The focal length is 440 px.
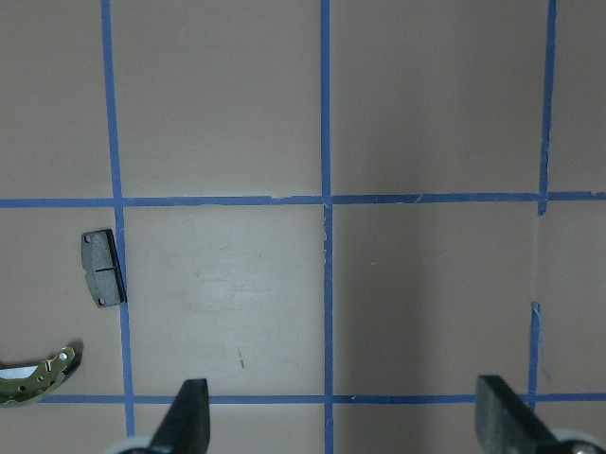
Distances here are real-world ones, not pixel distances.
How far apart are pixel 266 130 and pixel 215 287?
19.0cm

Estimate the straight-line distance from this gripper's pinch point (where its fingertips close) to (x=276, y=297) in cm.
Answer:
35.5

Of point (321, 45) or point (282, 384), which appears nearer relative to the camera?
point (321, 45)

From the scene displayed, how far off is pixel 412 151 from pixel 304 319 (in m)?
0.23

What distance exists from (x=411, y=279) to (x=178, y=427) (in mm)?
421

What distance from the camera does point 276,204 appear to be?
0.50 meters

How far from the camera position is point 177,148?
0.49 m

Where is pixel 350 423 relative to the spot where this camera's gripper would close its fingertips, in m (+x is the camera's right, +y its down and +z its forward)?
(0.042, 0.176, 0.367)

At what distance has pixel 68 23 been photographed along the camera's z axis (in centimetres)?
48.1

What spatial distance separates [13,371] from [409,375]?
46.3 centimetres

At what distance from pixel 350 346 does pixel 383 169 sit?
0.21 metres

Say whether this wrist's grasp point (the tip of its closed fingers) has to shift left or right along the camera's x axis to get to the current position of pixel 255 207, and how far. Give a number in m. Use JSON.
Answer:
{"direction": "left", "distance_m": 0.070}

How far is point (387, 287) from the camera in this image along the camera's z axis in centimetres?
50.8

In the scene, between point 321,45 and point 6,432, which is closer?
point 321,45

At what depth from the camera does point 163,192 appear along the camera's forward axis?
0.50m

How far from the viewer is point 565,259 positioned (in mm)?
501

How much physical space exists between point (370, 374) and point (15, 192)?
463mm

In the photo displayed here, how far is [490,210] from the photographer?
0.50 meters

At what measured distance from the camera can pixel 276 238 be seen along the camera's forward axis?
50.4 centimetres

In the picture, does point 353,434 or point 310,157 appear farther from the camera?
point 353,434

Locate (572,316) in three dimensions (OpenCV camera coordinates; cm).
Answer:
(31.0, 10.2, 50.9)

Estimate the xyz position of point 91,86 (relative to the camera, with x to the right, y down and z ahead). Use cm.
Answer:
(-23.8, -15.9, 48.8)

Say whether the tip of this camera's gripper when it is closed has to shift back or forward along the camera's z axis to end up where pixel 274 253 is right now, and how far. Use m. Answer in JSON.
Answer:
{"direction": "forward", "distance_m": 0.346}

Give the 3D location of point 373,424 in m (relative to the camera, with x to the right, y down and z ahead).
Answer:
(0.082, 0.235, 0.527)

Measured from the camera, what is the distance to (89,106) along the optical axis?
49.1 cm
